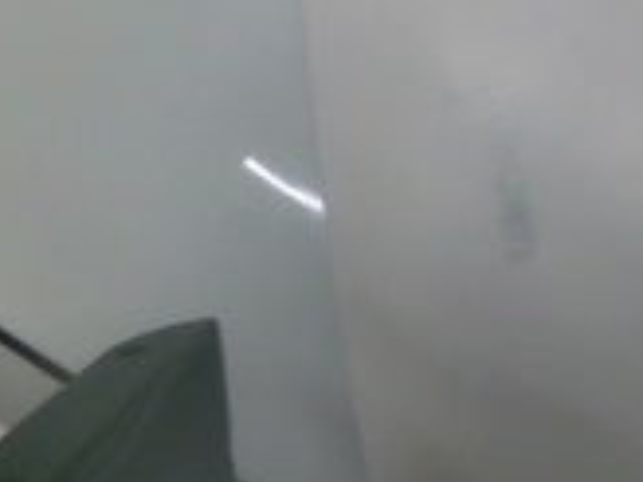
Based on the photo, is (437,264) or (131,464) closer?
(131,464)

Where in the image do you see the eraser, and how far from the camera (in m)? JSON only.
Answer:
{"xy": [539, 229], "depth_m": 0.138}

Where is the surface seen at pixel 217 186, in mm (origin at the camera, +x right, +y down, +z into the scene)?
(-19, -10, 174)

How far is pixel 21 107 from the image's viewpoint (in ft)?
0.65

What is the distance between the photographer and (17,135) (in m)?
0.20

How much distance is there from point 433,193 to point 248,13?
0.06 metres

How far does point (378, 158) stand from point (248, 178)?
3.0cm

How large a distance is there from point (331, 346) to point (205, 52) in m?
0.06

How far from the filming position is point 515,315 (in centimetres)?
14.0

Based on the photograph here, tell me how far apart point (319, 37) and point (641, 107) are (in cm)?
6.0

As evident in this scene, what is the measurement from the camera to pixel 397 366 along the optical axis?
0.15m

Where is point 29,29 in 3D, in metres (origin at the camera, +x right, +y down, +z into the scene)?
(-0.059, -0.044, 0.198)

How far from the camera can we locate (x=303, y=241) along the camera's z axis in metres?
0.17

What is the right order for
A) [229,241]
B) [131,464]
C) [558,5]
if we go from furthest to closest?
1. [229,241]
2. [558,5]
3. [131,464]

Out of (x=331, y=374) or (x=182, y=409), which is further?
(x=331, y=374)

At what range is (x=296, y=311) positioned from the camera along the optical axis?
164 millimetres

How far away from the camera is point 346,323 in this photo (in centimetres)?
15.6

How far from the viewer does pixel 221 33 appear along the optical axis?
177 millimetres
